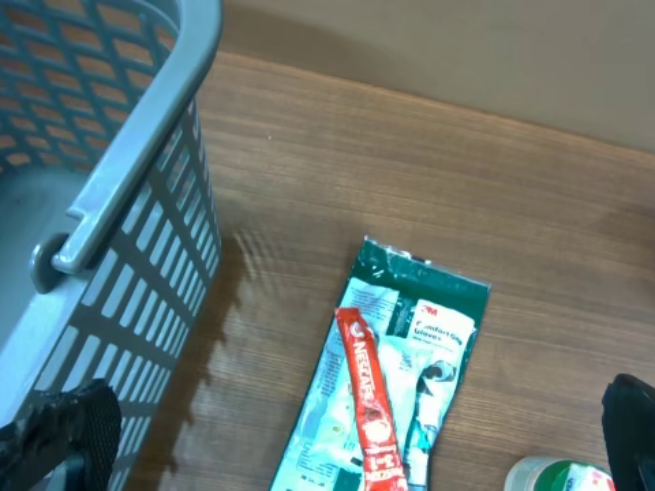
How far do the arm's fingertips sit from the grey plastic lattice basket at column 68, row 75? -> about 381 millimeters
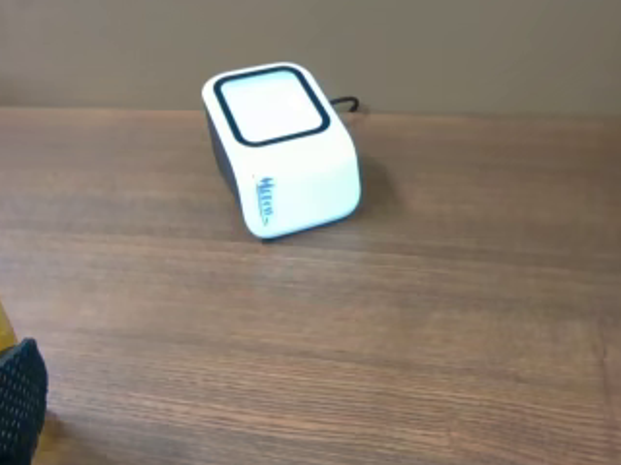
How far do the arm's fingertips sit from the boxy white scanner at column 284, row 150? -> about 350 millimeters
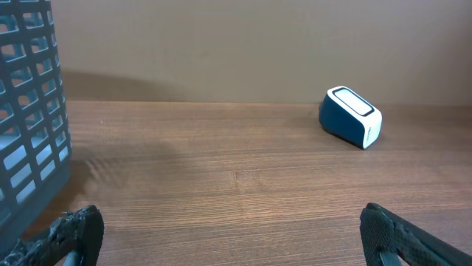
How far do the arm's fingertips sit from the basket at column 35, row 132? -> about 268 millimeters
